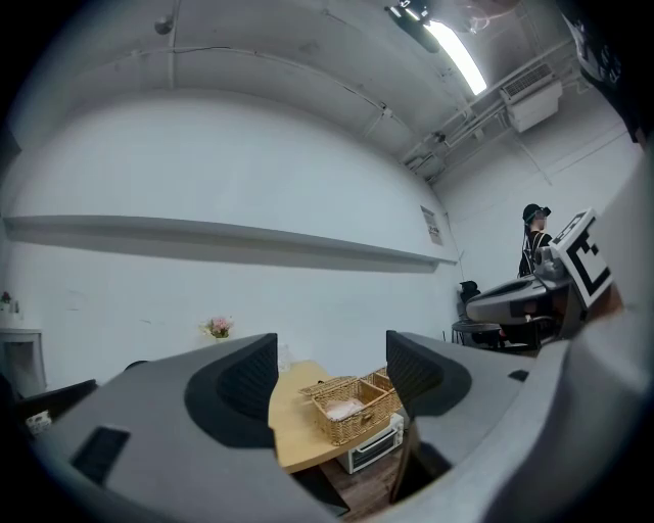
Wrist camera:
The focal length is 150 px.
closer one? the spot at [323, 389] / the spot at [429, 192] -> the spot at [323, 389]
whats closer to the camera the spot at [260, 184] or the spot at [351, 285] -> the spot at [260, 184]
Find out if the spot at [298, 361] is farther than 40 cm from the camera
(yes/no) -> yes
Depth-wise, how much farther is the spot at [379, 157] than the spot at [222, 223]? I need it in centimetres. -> 109.6 cm
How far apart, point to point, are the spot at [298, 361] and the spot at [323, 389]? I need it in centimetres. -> 47.6 cm
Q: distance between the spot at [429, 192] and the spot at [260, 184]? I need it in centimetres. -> 279.6 cm
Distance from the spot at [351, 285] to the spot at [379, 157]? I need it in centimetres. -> 174.6 cm
